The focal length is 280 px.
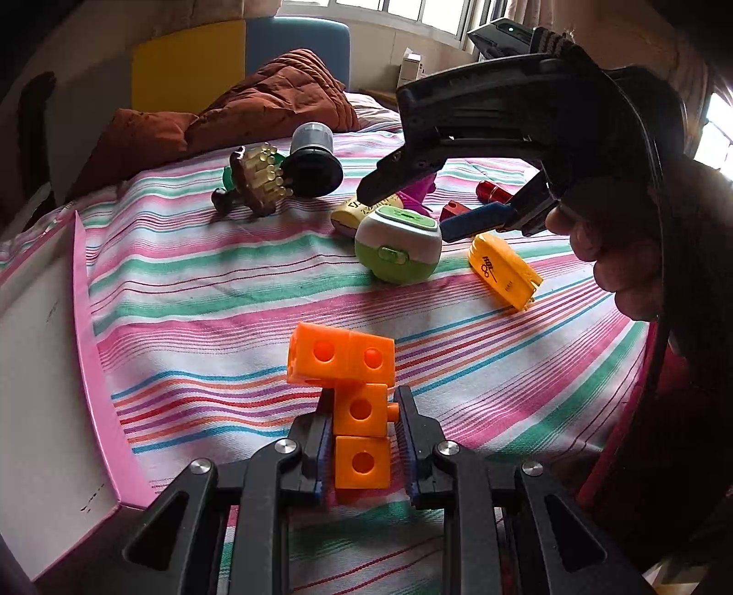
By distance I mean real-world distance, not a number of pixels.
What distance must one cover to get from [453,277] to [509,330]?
0.057m

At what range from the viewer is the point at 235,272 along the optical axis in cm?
16.8

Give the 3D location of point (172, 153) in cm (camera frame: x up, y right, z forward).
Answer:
(23.2, -26.5, 27.0)

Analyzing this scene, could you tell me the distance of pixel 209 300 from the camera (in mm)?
151

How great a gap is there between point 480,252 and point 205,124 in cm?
40.2

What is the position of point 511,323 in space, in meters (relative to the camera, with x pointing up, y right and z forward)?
(-0.002, 0.102, 0.177)

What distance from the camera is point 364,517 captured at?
0.089 m

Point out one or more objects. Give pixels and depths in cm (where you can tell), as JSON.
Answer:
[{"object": "clear cap", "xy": [314, 160]}, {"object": "brown studded brush", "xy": [258, 182], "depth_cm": 18.5}, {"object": "striped bed cover", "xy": [206, 284], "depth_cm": 15.9}, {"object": "pink-edged box", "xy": [50, 366]}]

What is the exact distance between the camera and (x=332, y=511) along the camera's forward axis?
0.289ft

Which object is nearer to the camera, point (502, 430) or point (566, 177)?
point (566, 177)

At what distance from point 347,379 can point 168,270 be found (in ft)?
0.516

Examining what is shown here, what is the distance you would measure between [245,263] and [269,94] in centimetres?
43.6

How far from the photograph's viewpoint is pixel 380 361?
10.4 cm

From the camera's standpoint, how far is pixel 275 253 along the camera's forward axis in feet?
0.616

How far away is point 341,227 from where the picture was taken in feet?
0.683

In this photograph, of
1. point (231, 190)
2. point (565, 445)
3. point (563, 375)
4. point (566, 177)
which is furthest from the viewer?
point (231, 190)

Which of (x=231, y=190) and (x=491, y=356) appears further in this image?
(x=231, y=190)

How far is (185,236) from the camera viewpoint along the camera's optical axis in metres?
0.187
